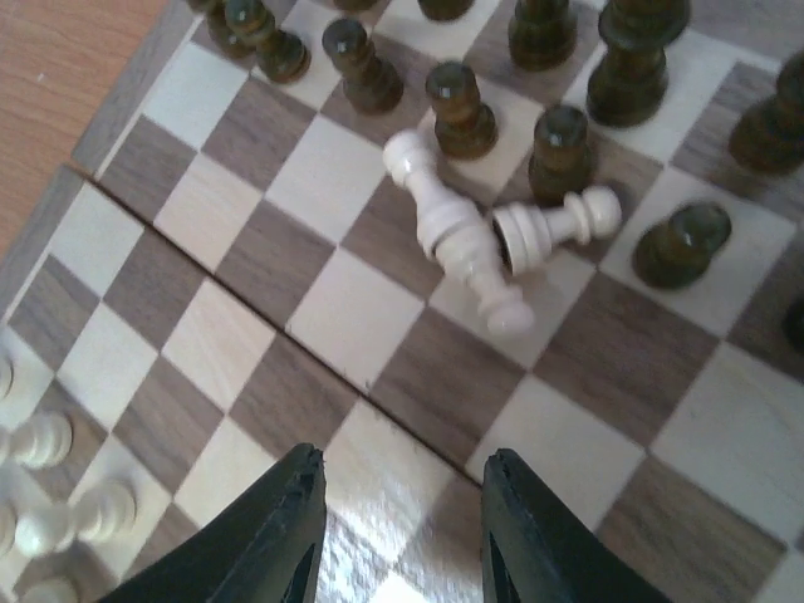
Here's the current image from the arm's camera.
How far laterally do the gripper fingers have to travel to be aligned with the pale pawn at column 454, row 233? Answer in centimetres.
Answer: Roughly 1.0 centimetres to the right for the pale pawn at column 454, row 233.
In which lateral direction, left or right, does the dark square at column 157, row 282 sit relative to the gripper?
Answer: I'm going with left.
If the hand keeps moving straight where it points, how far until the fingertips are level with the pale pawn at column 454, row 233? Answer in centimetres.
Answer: Estimated 3.8 centimetres.
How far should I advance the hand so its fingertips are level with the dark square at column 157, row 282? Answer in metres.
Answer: 0.068 metres.
